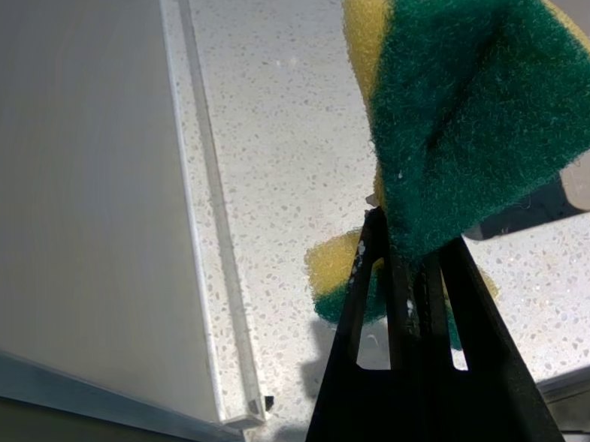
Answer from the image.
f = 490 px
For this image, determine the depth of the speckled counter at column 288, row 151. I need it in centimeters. 38.3 centimeters
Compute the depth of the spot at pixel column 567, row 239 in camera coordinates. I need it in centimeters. 31.3 centimeters
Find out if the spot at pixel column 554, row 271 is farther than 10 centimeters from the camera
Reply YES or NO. YES
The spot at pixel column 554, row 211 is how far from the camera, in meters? 0.325 meters
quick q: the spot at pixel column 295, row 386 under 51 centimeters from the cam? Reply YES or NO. YES
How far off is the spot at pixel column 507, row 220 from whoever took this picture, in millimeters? 327 millimeters
